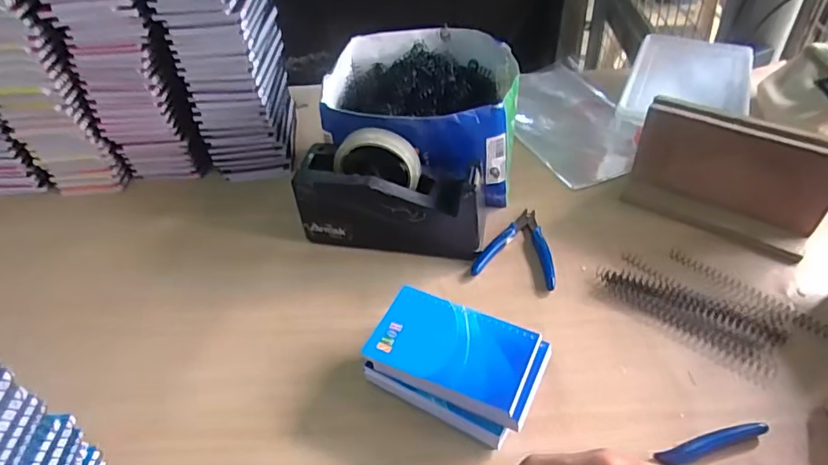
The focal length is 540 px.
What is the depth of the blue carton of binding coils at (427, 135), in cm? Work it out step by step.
Opposite edges: (319, 111), (516, 111)
Physical size parallel to the image plane ≈ 25.5 cm
Size in the image = 516 − 319 = 197 px
Depth = focal length × physical size ÷ size in the image = 540 × 25.5 ÷ 197 = 69.9 cm
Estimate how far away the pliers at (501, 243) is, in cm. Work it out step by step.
Opposite edges: (470, 269), (555, 268)
Physical size parallel to the image plane ≈ 9.7 cm
Size in the image = √((555 − 470)² + (269 − 268)²) = 85 px
Depth = focal length × physical size ÷ size in the image = 540 × 9.7 ÷ 85 = 61.6 cm
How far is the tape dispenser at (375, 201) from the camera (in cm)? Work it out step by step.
Opposite edges: (291, 189), (485, 213)
Physical size parallel to the image plane ≈ 21.7 cm
Size in the image = √((485 − 291)² + (213 − 189)²) = 195 px
Depth = focal length × physical size ÷ size in the image = 540 × 21.7 ÷ 195 = 60.1 cm
